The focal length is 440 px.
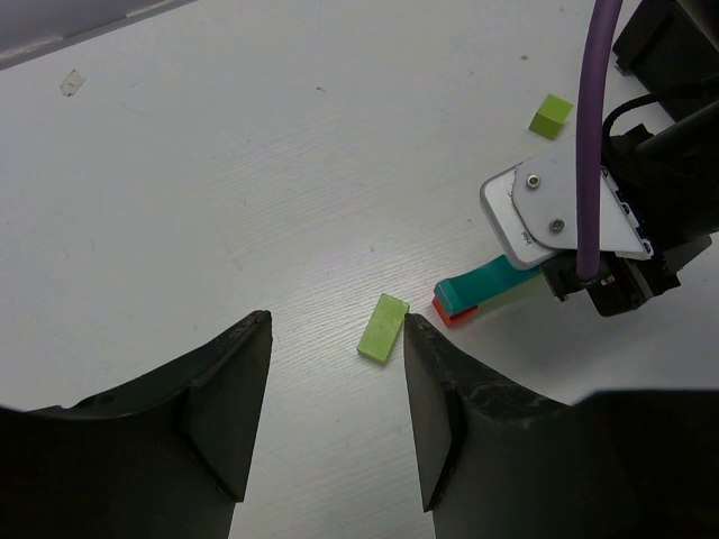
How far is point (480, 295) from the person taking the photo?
33.2 cm

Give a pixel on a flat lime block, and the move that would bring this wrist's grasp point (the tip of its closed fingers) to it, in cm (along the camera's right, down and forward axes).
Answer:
(383, 327), offset (3.1, 2.5, 19.8)

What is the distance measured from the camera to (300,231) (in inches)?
15.75

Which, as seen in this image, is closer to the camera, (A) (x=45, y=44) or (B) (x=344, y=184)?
(B) (x=344, y=184)

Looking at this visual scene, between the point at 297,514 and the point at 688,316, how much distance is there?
35.1 cm

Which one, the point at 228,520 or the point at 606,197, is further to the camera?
the point at 606,197

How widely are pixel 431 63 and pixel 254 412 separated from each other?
419 millimetres

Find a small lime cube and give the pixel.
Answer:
(552, 115)

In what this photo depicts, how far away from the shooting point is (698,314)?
35.7 cm

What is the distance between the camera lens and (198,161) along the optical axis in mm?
428

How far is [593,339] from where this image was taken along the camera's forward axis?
35.6 cm

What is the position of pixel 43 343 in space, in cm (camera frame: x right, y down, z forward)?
(-27.1, 6.1, 38.4)

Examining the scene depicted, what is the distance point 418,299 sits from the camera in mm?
375

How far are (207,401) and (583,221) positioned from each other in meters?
0.137

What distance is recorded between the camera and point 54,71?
0.470 metres

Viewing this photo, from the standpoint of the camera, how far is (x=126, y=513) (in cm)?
6.4

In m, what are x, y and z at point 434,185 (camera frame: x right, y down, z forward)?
(0.076, -0.081, 0.405)

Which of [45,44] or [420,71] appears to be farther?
[45,44]

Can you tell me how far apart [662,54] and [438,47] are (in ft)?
0.653
